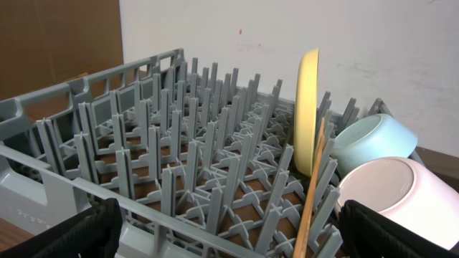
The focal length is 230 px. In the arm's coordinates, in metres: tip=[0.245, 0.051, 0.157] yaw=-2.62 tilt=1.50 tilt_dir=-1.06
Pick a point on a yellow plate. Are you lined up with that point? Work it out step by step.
Yellow plate: pixel (306, 87)
Where the gripper would land, going straight down: below the picture
Error right in the picture: about 0.084 m
Error up in the picture: about 0.181 m
Picture right, in the arm's axes = (cos(yaw), sin(yaw)) = (cos(-2.62), sin(-2.62)) = (-0.867, -0.498)
Picture up, in the arm's axes = (-sin(yaw), cos(yaw)) = (0.498, -0.867)
Move = error right * picture right + error up * picture up = 0.084 * (-0.867, -0.498) + 0.181 * (0.498, -0.867) = (0.017, -0.199) m
Goal = tip + move = (0.245, 0.051) + (0.017, -0.199) = (0.262, -0.148) m
Distance to move = sqrt(0.017^2 + (-0.199)^2) = 0.200 m
Lined up (within 0.02 m)? 0.200 >= 0.02, so no
